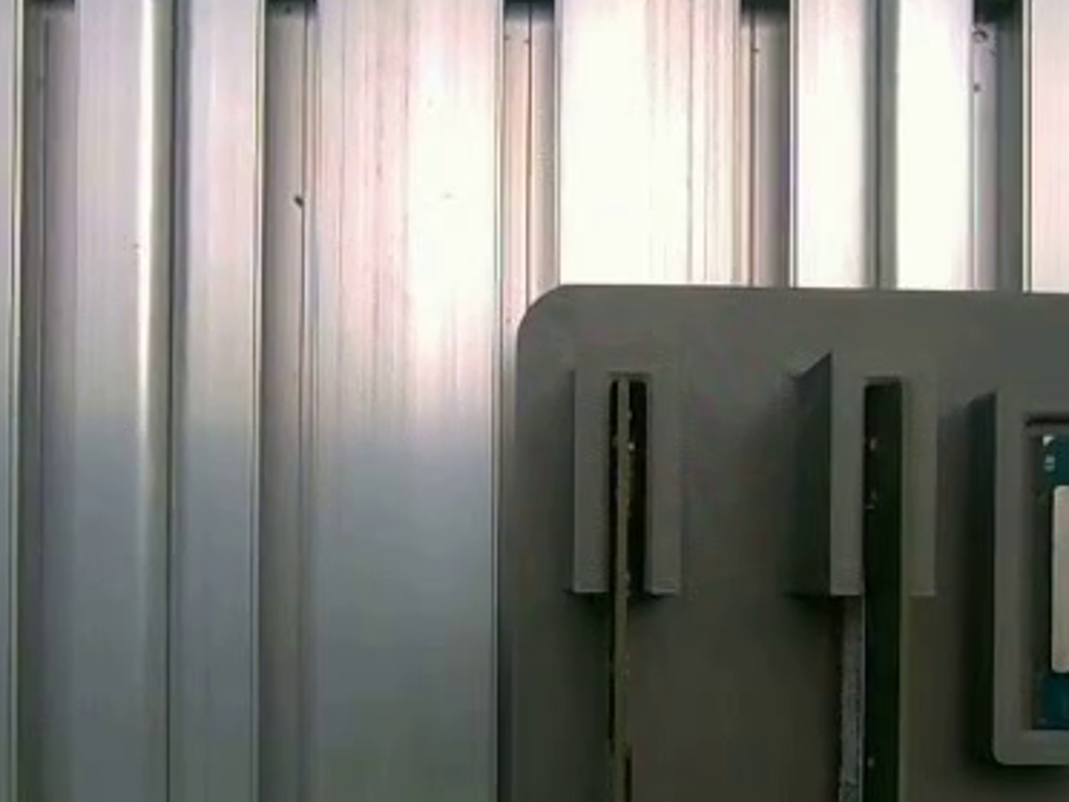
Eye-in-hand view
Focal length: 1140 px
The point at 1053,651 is 2 cm above the tabletop.
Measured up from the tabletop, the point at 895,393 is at 3 cm.
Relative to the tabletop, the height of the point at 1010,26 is 0 cm.
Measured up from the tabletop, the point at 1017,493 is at 2 cm.
